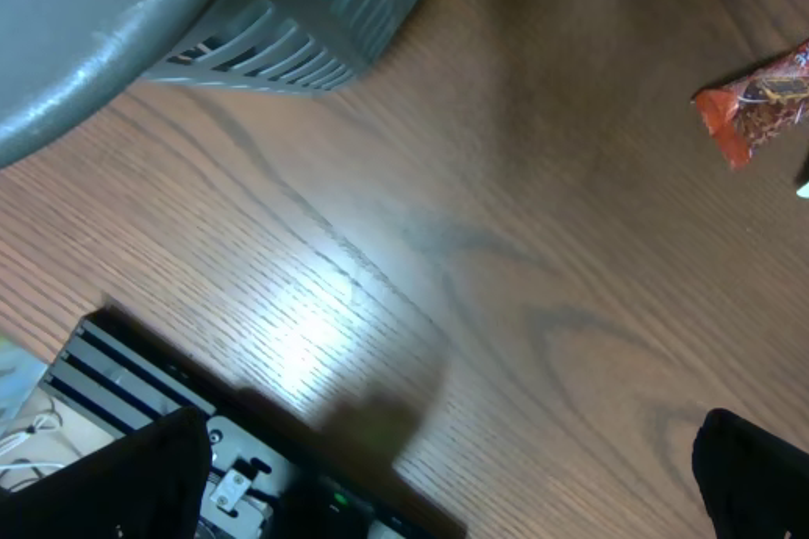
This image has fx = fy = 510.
What's the lateral misalignment of the brown-red candy bar at (806, 78) relative to the jaws? Reply in plain English.
Answer:
The lateral offset of the brown-red candy bar at (806, 78) from the gripper fingertips is 0.210 meters right.
Compute the distance along the gripper's forward axis from the finger tips to the brown-red candy bar at (806, 78). Reply in plain English.
Answer:
Counting only the direction the gripper points, the brown-red candy bar at (806, 78) is ahead of the jaw tips by 0.243 meters.
What is the up/down distance the TCP must travel in the tool frame to align with the brown-red candy bar at (806, 78)? Reply in plain English.
Answer:
The vertical component of the brown-red candy bar at (806, 78)'s offset from the gripper axis, in the wrist image, is 0.037 meters up.
